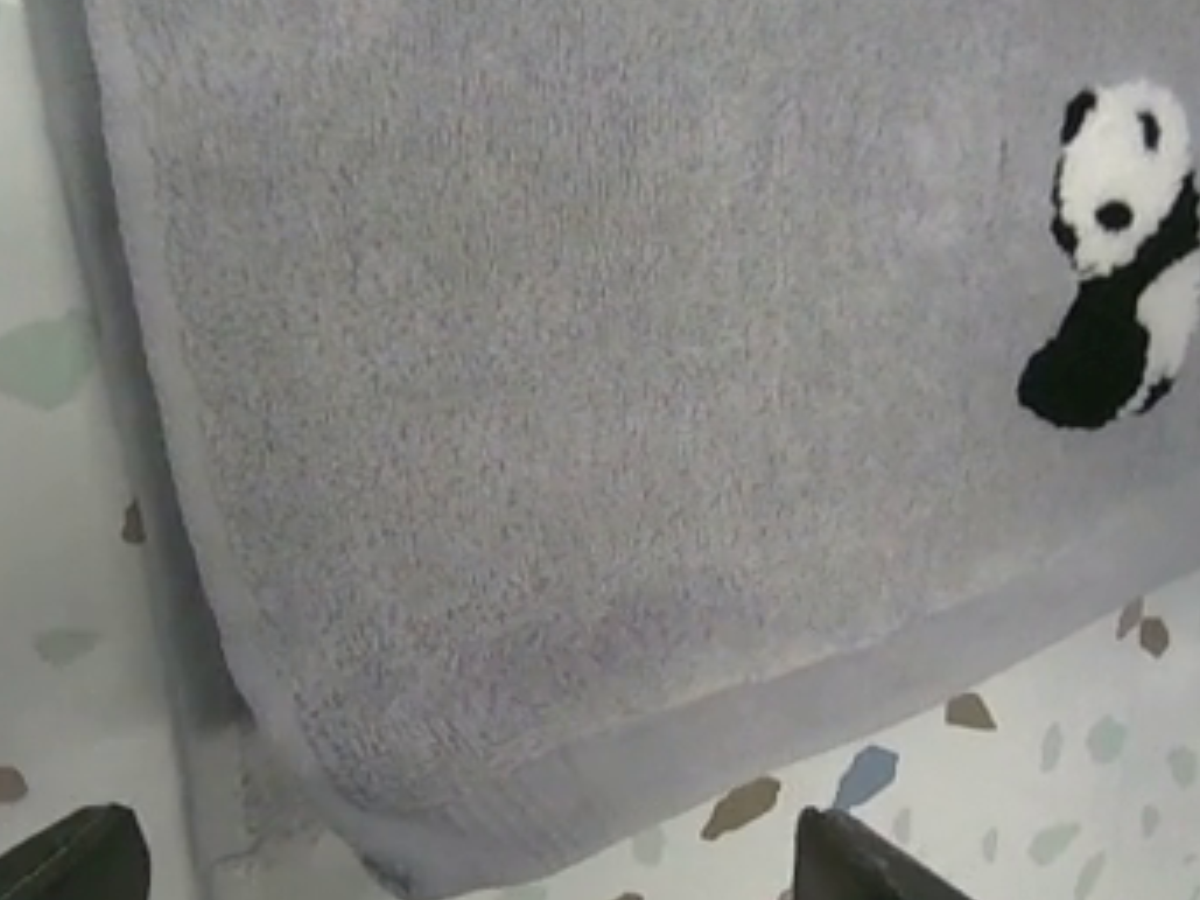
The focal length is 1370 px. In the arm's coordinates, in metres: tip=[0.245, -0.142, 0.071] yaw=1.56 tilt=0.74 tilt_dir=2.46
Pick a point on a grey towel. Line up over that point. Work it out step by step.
Grey towel: at (690, 183)
Going straight down, the gripper lands at: (262, 665)
Error right in the picture ≈ 0.074 m
Error up in the picture ≈ 0.069 m
Picture right, in the arm's axes = (cos(yaw), sin(yaw)) = (cos(1.56), sin(1.56)) = (0.011, 1.000)
Picture up, in the arm's axes = (-sin(yaw), cos(yaw)) = (-1.000, 0.011)
Move = error right · picture right + error up · picture up = 0.074 · (0.011, 1.000) + 0.069 · (-1.000, 0.011) = (-0.068, 0.075) m
New position = tip + move = (0.245, -0.142) + (-0.068, 0.075) = (0.177, -0.067) m
Length of the move = √((-0.068)² + 0.075²) = 0.101 m
Lined up before the move (within 0.02 m)? 0.101 ≥ 0.02, so no
